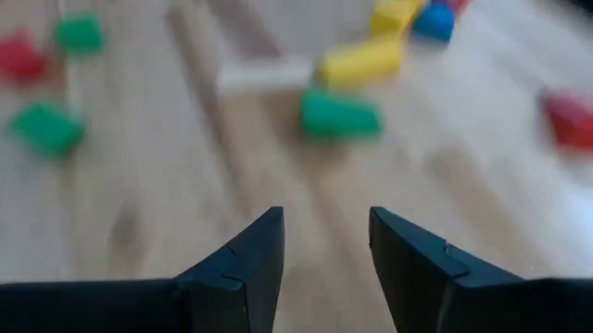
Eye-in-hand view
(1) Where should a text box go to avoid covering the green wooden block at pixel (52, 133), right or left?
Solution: right
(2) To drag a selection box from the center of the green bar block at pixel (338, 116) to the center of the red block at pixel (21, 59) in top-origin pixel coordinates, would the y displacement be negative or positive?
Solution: negative
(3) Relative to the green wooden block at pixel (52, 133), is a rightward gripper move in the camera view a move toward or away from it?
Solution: away from
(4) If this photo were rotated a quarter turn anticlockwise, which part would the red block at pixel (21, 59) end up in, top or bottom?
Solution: bottom
